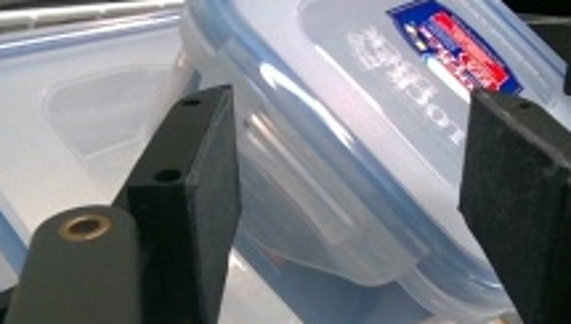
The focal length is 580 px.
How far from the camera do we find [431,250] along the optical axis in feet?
0.381

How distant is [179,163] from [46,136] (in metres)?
0.073

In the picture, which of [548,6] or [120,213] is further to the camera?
[548,6]

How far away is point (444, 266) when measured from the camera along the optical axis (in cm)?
11.7

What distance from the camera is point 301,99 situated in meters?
0.120

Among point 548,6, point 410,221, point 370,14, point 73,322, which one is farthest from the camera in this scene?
point 548,6

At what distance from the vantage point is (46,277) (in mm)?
66

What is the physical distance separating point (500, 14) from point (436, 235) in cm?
11.7

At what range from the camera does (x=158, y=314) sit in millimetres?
83

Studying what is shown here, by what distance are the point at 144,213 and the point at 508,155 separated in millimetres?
55

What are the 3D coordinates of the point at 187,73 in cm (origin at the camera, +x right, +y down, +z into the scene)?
(-2.4, -2.2, 14.3)

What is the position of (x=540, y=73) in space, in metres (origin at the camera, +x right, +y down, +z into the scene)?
(0.086, -0.030, 0.190)

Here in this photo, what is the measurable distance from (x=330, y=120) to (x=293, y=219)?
0.026 m

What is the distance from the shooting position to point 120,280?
0.066m

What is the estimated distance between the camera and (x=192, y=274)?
8.0cm

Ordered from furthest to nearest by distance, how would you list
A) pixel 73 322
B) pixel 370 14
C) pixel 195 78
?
pixel 370 14 → pixel 195 78 → pixel 73 322

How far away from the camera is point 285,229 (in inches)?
5.27

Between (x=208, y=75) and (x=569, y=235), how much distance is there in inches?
3.48

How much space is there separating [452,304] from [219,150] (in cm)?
6.2

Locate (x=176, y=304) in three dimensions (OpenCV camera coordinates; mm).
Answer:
(-15, 20, 82)

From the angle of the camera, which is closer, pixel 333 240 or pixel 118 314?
pixel 118 314

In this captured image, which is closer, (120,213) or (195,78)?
(120,213)

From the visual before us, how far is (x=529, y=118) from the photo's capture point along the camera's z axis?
91 mm
